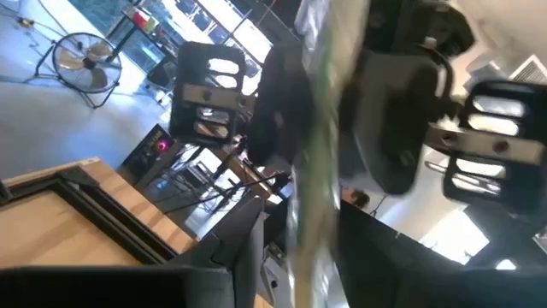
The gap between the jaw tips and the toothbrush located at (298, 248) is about 0.02 m.
